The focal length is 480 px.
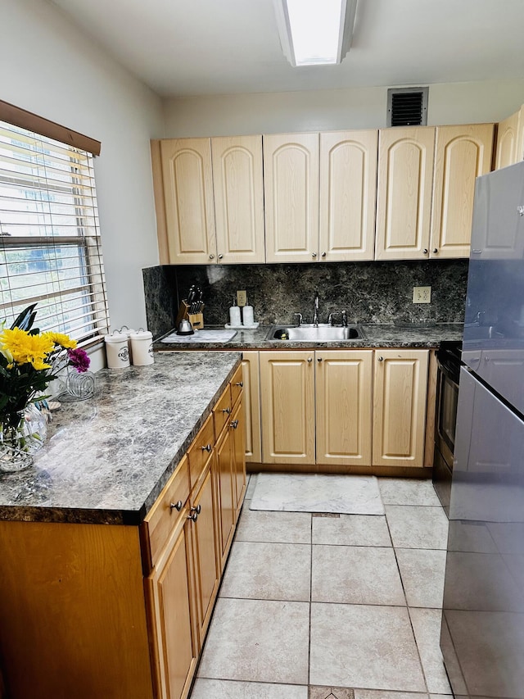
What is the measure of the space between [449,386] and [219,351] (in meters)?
1.33

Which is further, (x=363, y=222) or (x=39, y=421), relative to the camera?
(x=363, y=222)

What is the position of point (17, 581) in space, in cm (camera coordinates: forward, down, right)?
(118, 57, -61)

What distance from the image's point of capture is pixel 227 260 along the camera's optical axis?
3.09m

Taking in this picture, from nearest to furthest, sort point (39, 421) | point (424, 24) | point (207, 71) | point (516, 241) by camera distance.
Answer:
point (516, 241), point (39, 421), point (424, 24), point (207, 71)

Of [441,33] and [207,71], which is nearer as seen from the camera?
[441,33]

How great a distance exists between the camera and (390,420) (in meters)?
2.92

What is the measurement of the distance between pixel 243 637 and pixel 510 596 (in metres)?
1.13

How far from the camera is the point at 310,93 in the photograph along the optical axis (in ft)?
10.1

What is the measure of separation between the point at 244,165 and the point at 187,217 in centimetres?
48

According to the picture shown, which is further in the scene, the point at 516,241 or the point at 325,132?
the point at 325,132

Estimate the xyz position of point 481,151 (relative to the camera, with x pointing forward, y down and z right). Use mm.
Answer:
(2791, -1164, 1291)

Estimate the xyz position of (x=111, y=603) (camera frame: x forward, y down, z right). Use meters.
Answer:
(1.16, 0.62, -0.37)

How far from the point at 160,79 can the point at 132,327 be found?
58.1 inches

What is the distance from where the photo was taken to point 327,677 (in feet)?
5.50

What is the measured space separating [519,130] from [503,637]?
2.41 metres

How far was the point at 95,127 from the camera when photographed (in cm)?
228

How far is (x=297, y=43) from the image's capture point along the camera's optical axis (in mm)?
2014

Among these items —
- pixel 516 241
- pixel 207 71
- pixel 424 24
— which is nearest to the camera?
pixel 516 241

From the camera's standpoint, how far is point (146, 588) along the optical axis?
1.15 meters

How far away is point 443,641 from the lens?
1.68 meters

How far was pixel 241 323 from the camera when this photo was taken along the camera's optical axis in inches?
133

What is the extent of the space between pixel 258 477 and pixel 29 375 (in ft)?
6.72
